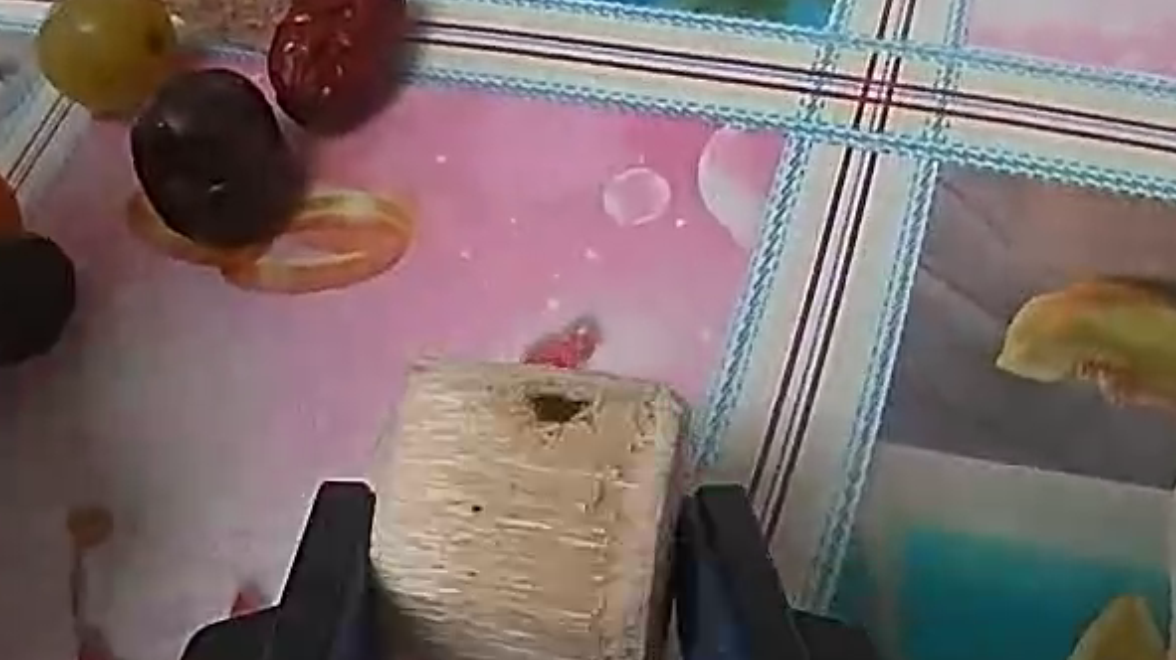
- Which horizontal direction in the frame leads the beige cylinder chunk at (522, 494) to the dark round fruit at (211, 162)?
- Left.
- For the beige cylinder chunk to reach the dark round fruit at (211, 162), which vertical direction in the image does it need to move?
- Up.
- Estimate the width of the dark round fruit at (211, 162): is it below 10 millimeters?
- No.
- Answer farther or closer: relative to the camera, which way must the beige cylinder chunk move to reach the dark round fruit at (211, 162)?
- Farther.
